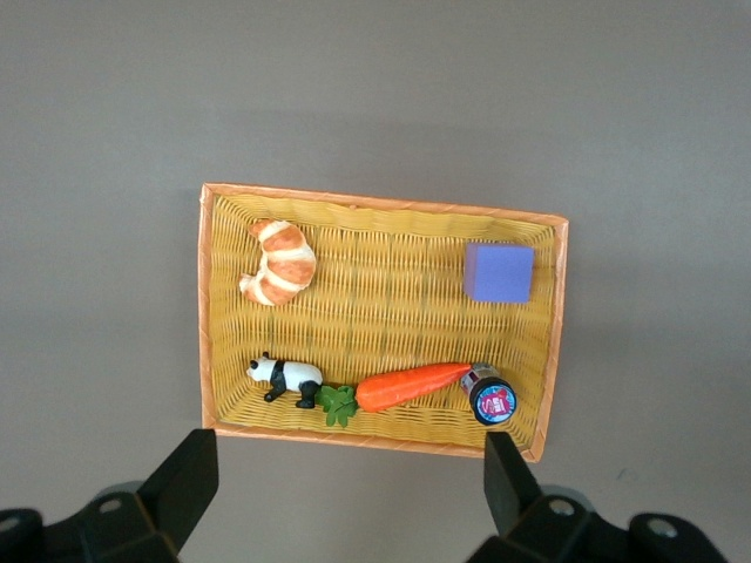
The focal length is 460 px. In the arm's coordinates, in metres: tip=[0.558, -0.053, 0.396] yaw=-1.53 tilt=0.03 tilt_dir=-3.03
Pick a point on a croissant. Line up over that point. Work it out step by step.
Croissant: pixel (288, 258)
Spot straight below the gripper: (370, 300)
Error right in the image ≈ -0.088 m
Error up in the image ≈ 0.055 m
Image right, in the arm's axes = (cos(yaw), sin(yaw)) = (cos(-1.53), sin(-1.53)) = (0.041, -0.999)
Image up, in the arm's axes = (-sin(yaw), cos(yaw)) = (0.999, 0.041)
Move = error right · image right + error up · image up = -0.088 · (0.041, -0.999) + 0.055 · (0.999, 0.041) = (0.051, 0.090) m
New position = tip + move = (0.558, -0.053) + (0.051, 0.090) = (0.609, 0.037) m
Length of the move = √(0.051² + 0.090²) = 0.103 m
Lined up before moving (within 0.02 m)? 0.103 ≥ 0.02, so no
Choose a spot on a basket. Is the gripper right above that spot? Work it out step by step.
Basket: pixel (384, 305)
Spot straight below the gripper: (370, 300)
Error right in the image ≈ 0.017 m
Error up in the image ≈ -0.008 m
Image right, in the arm's axes = (cos(yaw), sin(yaw)) = (cos(-1.53), sin(-1.53)) = (0.041, -0.999)
Image up, in the arm's axes = (-sin(yaw), cos(yaw)) = (0.999, 0.041)
Move = error right · image right + error up · image up = 0.017 · (0.041, -0.999) + (-0.008) · (0.999, 0.041) = (-0.007, -0.017) m
New position = tip + move = (0.558, -0.053) + (-0.007, -0.017) = (0.551, -0.070) m
Length of the move = √((-0.007)² + (-0.017)²) = 0.018 m
Lined up (within 0.02 m)? 0.018 < 0.02, so yes
